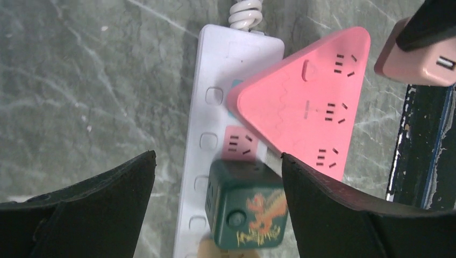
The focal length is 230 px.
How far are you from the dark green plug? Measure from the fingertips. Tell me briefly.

44 mm from the fingertips.

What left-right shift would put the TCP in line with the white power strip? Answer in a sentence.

I'd say 15 mm to the right.

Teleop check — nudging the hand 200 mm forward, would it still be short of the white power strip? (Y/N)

N

